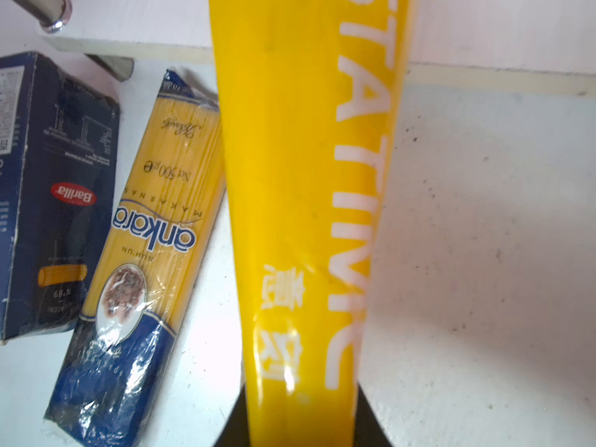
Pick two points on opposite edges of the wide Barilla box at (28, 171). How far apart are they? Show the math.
Real size: about 19.5 cm
Edge pixels: (28, 52), (28, 333)
Size in the image = 333 - 52 = 281 px
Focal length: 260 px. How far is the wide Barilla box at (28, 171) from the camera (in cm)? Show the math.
Depth = focal length * real size / size in the image = 260 * 19.5 / 281 = 18.0 cm
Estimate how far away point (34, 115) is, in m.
0.193
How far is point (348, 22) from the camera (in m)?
0.068
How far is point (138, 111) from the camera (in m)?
0.262
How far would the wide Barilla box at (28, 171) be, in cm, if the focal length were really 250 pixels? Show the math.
Depth = focal length * real size / size in the image = 250 * 19.5 / 281 = 17.3 cm
